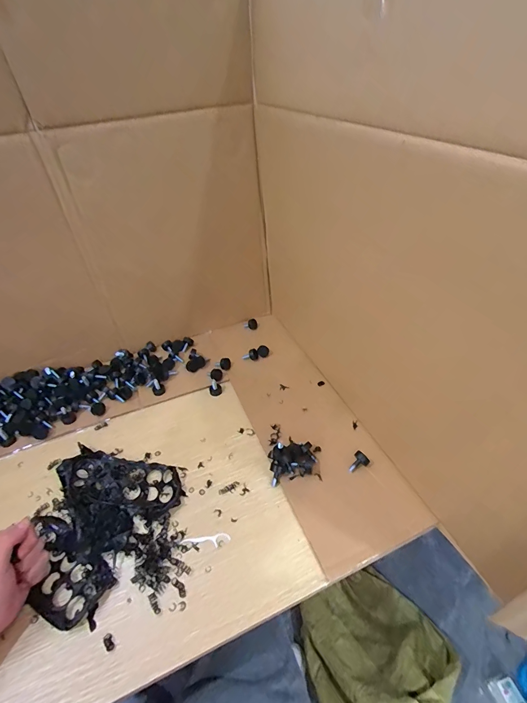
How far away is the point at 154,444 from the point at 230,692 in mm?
357

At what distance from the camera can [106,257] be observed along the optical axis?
0.72 meters

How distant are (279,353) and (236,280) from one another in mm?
213

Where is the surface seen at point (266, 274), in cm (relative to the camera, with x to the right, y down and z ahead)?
(0.8, -17.5, 80.2)

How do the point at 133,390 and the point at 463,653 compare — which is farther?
the point at 463,653

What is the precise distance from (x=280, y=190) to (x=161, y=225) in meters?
0.25

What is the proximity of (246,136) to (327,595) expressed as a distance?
1.18m

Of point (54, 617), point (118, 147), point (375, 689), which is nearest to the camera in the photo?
point (54, 617)

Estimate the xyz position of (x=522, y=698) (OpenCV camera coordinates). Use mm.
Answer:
(576, 773, 783)

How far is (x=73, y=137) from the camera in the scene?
0.55m

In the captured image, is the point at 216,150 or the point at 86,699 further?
the point at 216,150

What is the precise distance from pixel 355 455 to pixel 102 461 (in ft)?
1.34

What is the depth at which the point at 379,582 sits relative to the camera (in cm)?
104.6

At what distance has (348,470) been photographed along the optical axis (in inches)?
21.61

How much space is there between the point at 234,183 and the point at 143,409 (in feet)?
1.58

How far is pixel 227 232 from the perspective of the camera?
761mm

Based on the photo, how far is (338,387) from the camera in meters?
0.66

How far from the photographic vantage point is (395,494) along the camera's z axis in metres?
0.51

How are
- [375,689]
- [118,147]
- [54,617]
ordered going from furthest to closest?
[375,689]
[118,147]
[54,617]

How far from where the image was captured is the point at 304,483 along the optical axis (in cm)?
54.1

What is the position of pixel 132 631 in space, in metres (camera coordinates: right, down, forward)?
(-0.157, 0.336, 0.421)

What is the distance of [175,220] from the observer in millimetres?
716
